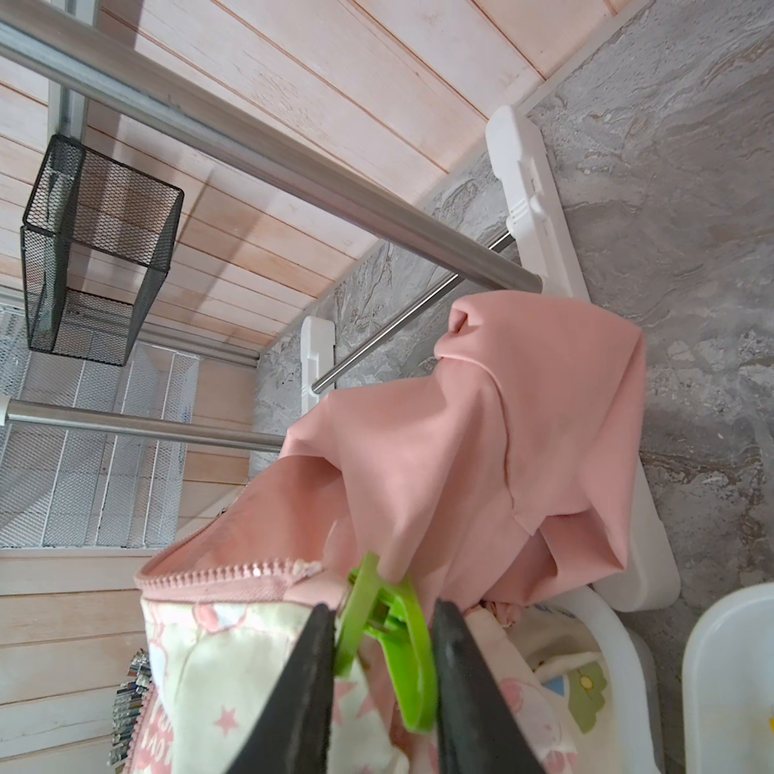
fingers to the pink fabric jacket forward along the gripper's axis = 6.2 centimetres
L/R of the pink fabric jacket w.r.t. gripper = right
